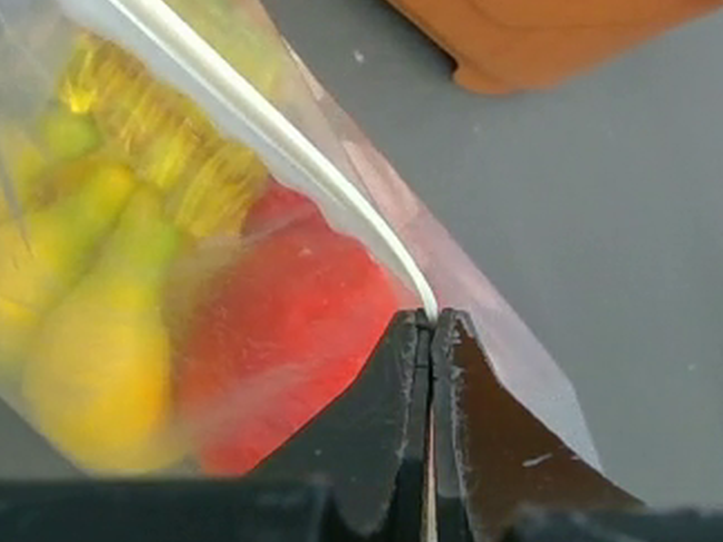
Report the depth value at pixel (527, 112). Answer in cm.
49.6 cm
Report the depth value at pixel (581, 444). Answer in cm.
44.8 cm
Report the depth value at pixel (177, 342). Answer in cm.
20.8 cm
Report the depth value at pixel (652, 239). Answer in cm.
52.8 cm
